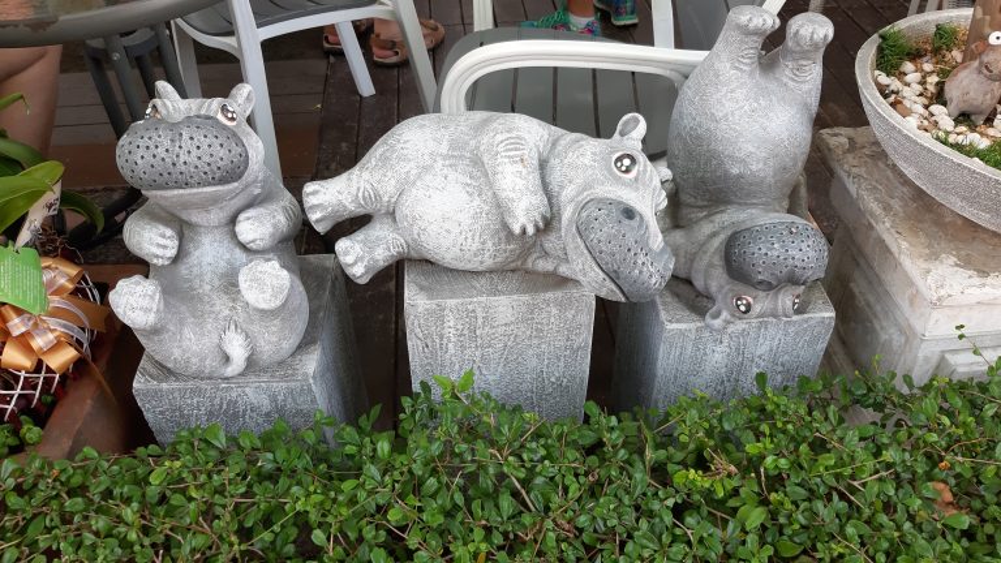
point (74,387) depth from viewpoint	4.9 feet
the flip flop sandal at (400,46) depth from viewpoint	9.5 feet
lens-to-plant pot at (93,395) distance	4.9 feet
which farther point (748,38) or point (292,52)	Point (292,52)
the gray concrete pedestal block at (269,385) observed depth	4.5 feet
